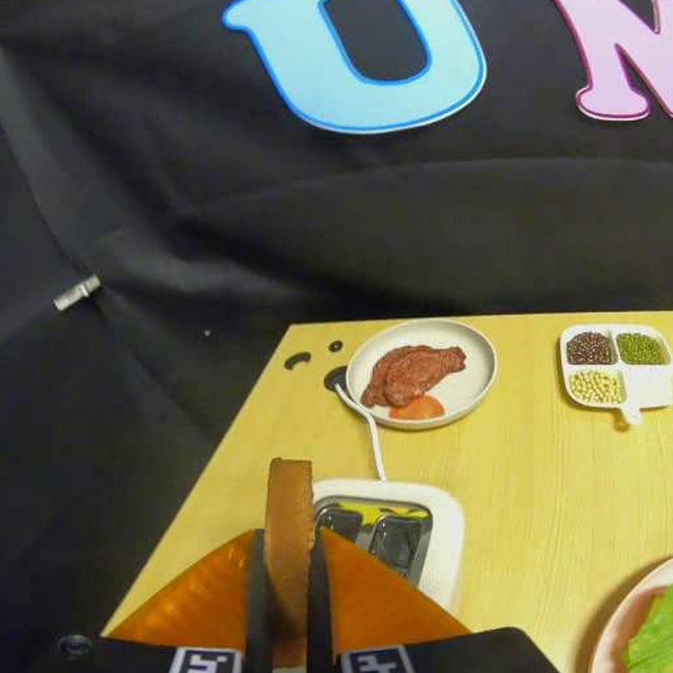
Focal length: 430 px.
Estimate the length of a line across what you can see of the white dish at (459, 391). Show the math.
Actual size ≈ 19.8 cm
Edge pixels: (346, 374), (495, 374)
Apparent size = 495 - 346 = 149 px
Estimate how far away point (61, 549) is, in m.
0.683
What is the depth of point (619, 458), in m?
0.349
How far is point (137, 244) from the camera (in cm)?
75.9
